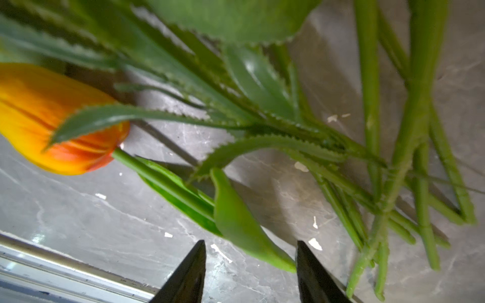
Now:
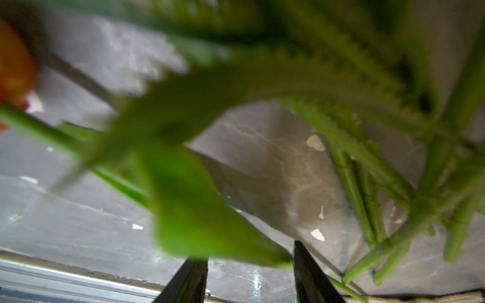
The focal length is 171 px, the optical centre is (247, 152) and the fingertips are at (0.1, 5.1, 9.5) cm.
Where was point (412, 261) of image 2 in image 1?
[409, 274]
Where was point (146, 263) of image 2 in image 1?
[169, 270]
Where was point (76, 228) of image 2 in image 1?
[123, 236]
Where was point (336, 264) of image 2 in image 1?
[337, 276]
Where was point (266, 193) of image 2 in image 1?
[268, 205]
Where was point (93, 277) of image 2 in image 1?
[124, 284]
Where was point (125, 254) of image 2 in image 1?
[155, 261]
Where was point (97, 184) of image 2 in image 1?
[146, 198]
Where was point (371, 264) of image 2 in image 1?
[361, 269]
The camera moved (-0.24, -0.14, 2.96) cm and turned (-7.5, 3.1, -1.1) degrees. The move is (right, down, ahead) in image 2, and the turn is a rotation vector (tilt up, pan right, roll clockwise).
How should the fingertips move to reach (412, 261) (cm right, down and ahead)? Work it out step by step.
In image 1: (409, 274)
Lens distortion: small
Corrected for the turn = (409, 274) rotated by (7.5, -3.1, 1.1) degrees = (379, 241)
Disparity in x = 379 - 412 = -33 px
Pixels from centre = 379 - 247 = 132 px
Depth = (focal length * move right - pixels from centre * move ahead) / disparity = (171 * (-0.24) - 132 * 2.96) / (-33) = (-41.04 - 390.72) / (-33) = -431.76 / (-33) = 13.1 cm
Right of the camera: about 12.7 cm
Down from the camera: about 7.9 cm
From the fingertips = (right, down, depth) - fingertips = (12.7, 7.9, 13.1) - (0.1, 5.1, 9.5) = (12.6, 2.8, 3.6) cm
Between the fingers? no
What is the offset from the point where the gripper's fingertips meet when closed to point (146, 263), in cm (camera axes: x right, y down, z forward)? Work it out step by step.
In image 1: (169, 270)
Lens distortion: small
Corrected for the turn = (169, 270) rotated by (7.5, -3.1, 1.1) degrees = (162, 241)
Disparity in y = 241 - 263 = -22 px
Pixels from centre = 241 - 152 = 89 px
Depth = (focal length * move down - pixels from centre * move ahead) / disparity = (171 * (-0.14) - 89 * 2.96) / (-22) = (-23.94 - 263.44) / (-22) = -287.38 / (-22) = 13.1 cm
Right of the camera: about -7.9 cm
Down from the camera: about 8.0 cm
From the fingertips = (right, down, depth) - fingertips = (-7.9, 8.0, 13.1) - (0.1, 5.1, 9.5) = (-8.0, 2.9, 3.6) cm
Between the fingers? no
